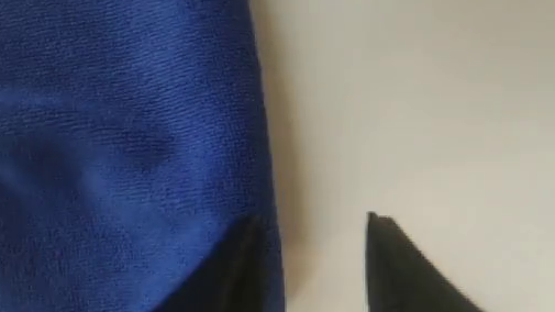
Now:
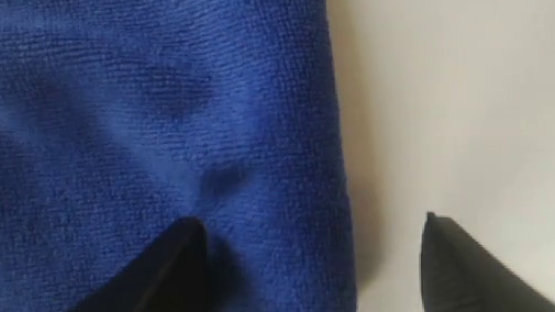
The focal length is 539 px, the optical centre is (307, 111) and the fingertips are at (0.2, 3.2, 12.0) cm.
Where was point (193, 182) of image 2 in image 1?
[157, 220]
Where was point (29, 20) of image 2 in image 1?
[30, 97]
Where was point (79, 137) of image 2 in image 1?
[69, 189]
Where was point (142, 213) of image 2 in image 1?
[117, 248]
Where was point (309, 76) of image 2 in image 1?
[249, 135]
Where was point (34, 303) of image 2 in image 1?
out of view
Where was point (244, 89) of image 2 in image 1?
[199, 146]
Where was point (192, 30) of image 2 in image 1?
[158, 101]
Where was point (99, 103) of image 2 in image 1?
[85, 161]
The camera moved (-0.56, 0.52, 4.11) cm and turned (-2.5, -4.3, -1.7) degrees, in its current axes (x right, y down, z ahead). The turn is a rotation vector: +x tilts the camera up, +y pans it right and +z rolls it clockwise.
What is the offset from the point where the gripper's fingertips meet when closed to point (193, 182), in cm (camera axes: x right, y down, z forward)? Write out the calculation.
Match in image 1: (157, 220)
Lens distortion: small
Without the rotation = (157, 220) rotated by (2.5, 4.3, 1.7) degrees = (198, 190)
Disparity in y = 190 - 182 = 8 px, too small to triangulate
Depth ~ 11.8 cm
Right of the camera = (x - centre x) * depth / focal length = (193 - 307) * 11.8 / 539 = -2.5 cm
Down from the camera = (y - centre y) * depth / focal length = (182 - 111) * 11.8 / 539 = 1.6 cm
From the fingertips = (right, down, depth) - fingertips = (-2.5, 1.6, 11.8) - (0.2, 3.2, 12.0) = (-2.7, -1.6, -0.2) cm
If I closed now, would that point be between the fingertips? maybe
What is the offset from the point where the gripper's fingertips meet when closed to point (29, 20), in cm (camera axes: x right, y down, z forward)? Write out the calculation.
Match in image 1: (30, 97)
Lens distortion: small
Without the rotation = (30, 97) rotated by (2.5, 4.3, 1.7) degrees = (80, 67)
Disparity in x = 80 - 29 = 51 px
Pixels from centre = 80 - 307 = -227 px
Depth = (focal length * move right - pixels from centre * move ahead) / disparity = (539 * (-0.56) - (-227) * 4.11) / 51 = (-301.84 - (-932.97)) / 51 = 631.13 / 51 = 12.4 cm
Right of the camera = (x - centre x) * depth / focal length = (29 - 307) * 12.4 / 539 = -6.4 cm
Down from the camera = (y - centre y) * depth / focal length = (20 - 111) * 12.4 / 539 = -2.1 cm
From the fingertips = (right, down, depth) - fingertips = (-6.4, -2.1, 12.4) - (0.2, 3.2, 12.0) = (-6.6, -5.3, 0.4) cm
If I closed now, would that point be between the fingertips? no
